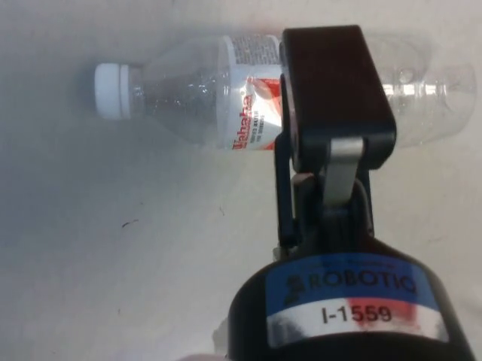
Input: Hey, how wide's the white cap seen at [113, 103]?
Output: 1.8 cm
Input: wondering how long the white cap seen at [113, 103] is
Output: 3.2 cm
